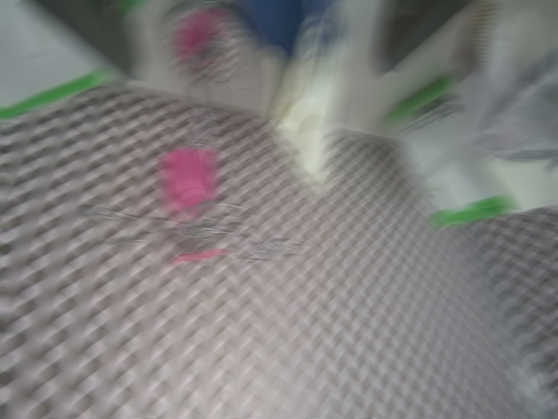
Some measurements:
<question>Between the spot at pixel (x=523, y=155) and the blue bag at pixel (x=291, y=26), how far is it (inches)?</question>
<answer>12.5</answer>
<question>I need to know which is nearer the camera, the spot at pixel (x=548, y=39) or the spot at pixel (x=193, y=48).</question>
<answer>spot at pixel (x=548, y=39)</answer>
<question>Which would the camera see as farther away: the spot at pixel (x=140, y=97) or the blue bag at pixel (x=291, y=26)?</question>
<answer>spot at pixel (x=140, y=97)</answer>
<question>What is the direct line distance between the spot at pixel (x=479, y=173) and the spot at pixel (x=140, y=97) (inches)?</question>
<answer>28.3</answer>
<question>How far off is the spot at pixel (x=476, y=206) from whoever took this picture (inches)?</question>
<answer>19.9</answer>
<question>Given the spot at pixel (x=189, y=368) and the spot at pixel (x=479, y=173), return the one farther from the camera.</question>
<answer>spot at pixel (x=479, y=173)</answer>
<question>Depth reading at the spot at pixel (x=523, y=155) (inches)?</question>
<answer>11.4</answer>
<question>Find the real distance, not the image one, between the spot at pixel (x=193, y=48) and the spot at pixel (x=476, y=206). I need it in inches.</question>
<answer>25.4</answer>
